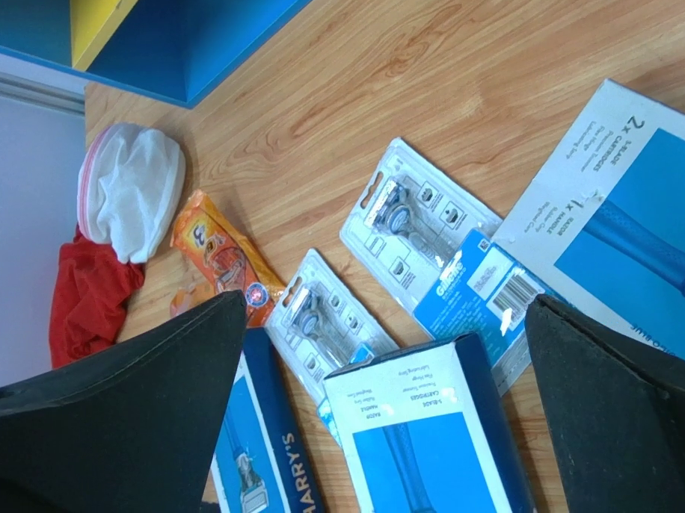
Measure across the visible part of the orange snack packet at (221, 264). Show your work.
True span ≈ 6.4 cm
Edges: (206, 279), (249, 239)
Span in pixels = √((249 - 206)² + (279 - 239)²) = 59 px
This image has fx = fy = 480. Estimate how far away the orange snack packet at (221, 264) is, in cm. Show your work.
Distance from the camera = focal length · true span / span in pixels = 480 · 6.4 / 59 = 52.1 cm
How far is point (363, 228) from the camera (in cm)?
41.5
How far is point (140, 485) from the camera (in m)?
0.087
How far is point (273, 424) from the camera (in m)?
0.424
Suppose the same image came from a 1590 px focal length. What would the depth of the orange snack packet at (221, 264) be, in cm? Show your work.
Distance from the camera = focal length · true span / span in pixels = 1590 · 6.4 / 59 = 172.5 cm
